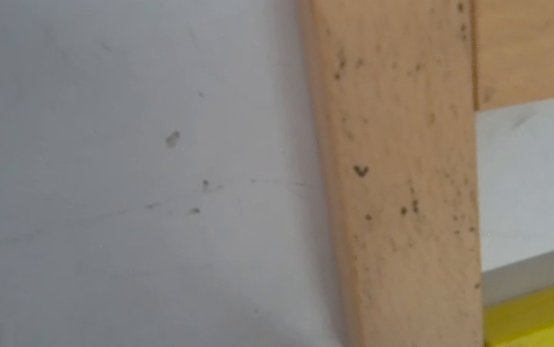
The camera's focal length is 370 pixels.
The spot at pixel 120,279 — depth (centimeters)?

7.9 centimeters

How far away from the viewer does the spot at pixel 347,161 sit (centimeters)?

6.4 centimeters

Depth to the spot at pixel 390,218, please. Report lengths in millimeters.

66 millimeters

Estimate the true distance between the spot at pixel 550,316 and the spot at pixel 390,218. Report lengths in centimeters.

5.4 centimeters

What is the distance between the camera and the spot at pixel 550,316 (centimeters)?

7.9 centimeters

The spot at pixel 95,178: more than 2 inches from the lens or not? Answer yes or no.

yes

